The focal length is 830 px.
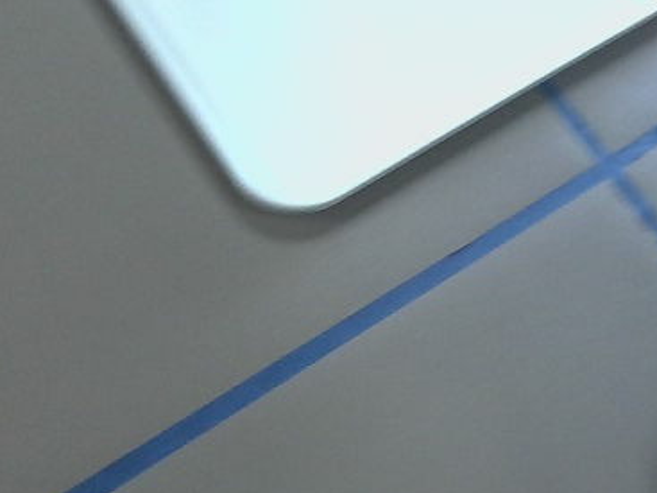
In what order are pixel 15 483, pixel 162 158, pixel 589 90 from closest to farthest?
1. pixel 15 483
2. pixel 162 158
3. pixel 589 90

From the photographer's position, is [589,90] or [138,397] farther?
[589,90]

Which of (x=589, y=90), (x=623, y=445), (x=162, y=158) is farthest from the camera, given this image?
(x=589, y=90)

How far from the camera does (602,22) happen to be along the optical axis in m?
0.472

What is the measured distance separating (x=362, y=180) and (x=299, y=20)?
103 mm

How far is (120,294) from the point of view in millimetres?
371

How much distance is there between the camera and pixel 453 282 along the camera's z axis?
394mm

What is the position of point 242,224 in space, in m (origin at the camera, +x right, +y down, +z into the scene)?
(-0.039, -0.010, 0.392)

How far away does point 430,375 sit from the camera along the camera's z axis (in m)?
0.373

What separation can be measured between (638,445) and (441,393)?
9.6 cm

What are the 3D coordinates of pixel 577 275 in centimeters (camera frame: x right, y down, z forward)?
(12.4, 1.4, 40.4)

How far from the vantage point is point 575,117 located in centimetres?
44.4

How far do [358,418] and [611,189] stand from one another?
184 mm

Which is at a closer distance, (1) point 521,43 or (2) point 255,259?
(2) point 255,259

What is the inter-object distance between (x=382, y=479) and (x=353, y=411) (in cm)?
3.1

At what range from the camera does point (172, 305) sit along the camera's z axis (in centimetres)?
37.2

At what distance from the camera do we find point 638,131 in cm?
44.6

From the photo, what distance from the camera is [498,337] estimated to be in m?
0.385

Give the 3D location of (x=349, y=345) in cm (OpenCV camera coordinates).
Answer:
(1.0, 4.4, 37.5)

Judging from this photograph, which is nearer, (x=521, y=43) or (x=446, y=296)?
(x=446, y=296)

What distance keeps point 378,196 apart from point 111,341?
0.140 metres

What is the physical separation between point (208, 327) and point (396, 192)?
11.3cm

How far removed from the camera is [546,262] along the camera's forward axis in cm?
40.5
